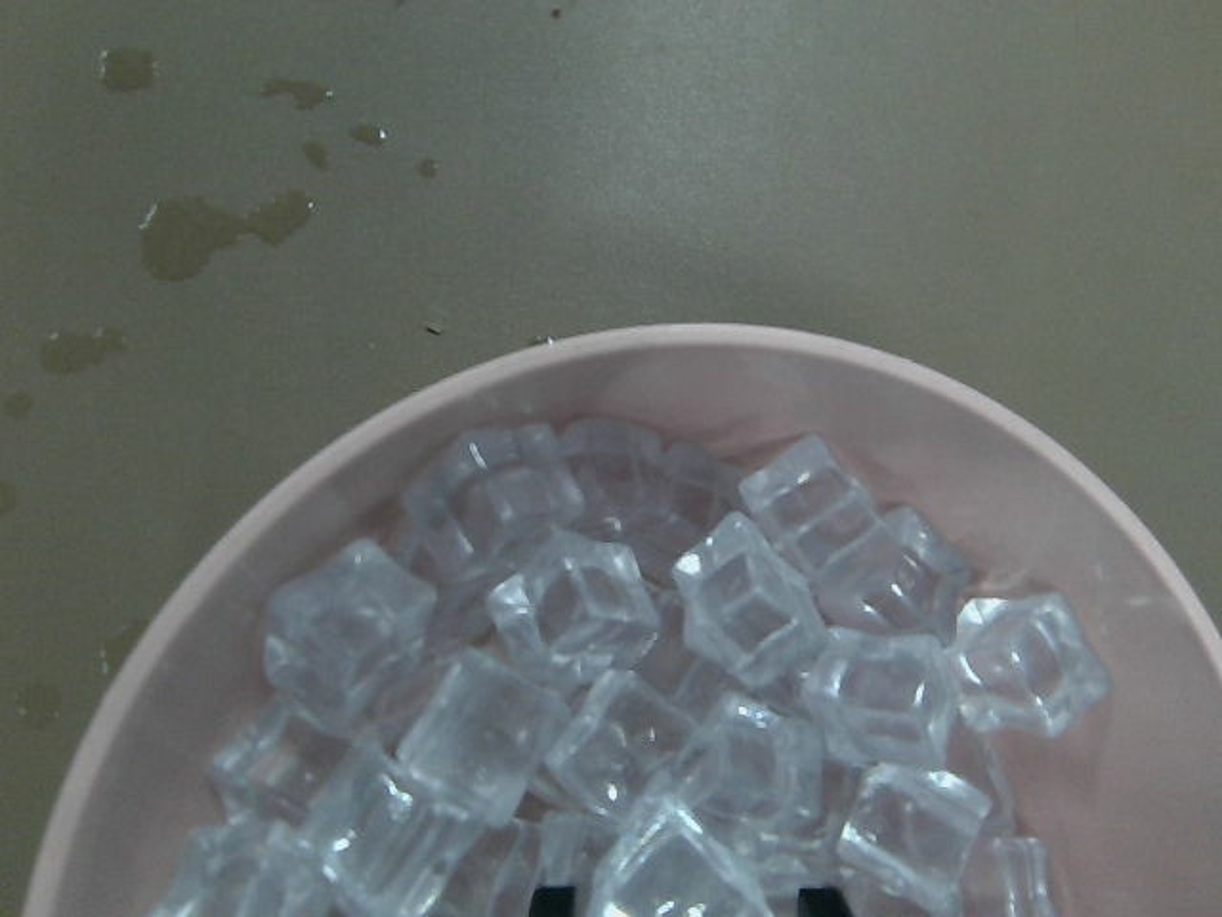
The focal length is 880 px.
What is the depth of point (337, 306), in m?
0.230
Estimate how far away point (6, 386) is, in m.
0.215
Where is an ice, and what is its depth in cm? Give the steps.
Pixel: (1028, 673)
Opposite edges: (1024, 598), (1035, 732)
Size in pixels = sqrt((1035 - 1024)**2 + (732 - 598)**2) = 134 px
Physical size ~ 2.6 cm
Depth = focal length * physical size / size in pixels = 880 * 2.6 / 134 = 17.1 cm
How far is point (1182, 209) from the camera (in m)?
0.275
